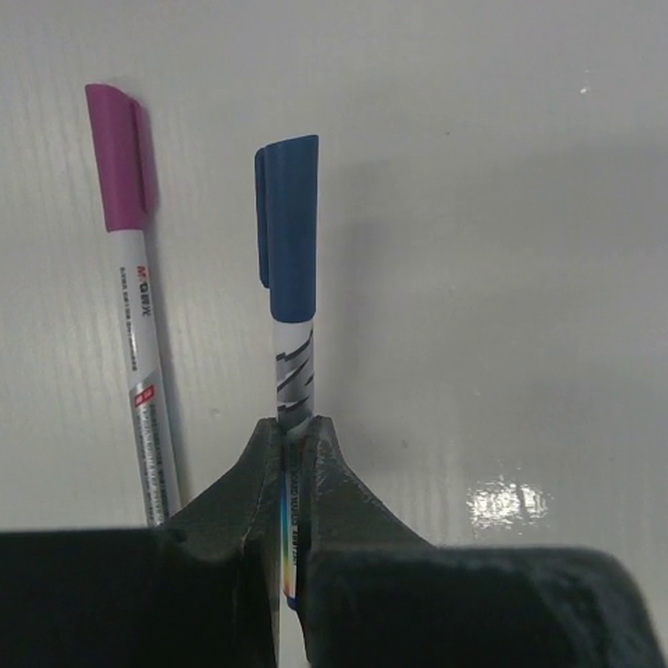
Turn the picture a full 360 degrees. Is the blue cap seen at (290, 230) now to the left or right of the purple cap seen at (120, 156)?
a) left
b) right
b) right

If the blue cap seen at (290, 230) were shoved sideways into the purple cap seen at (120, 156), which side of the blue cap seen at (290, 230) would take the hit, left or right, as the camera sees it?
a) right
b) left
b) left

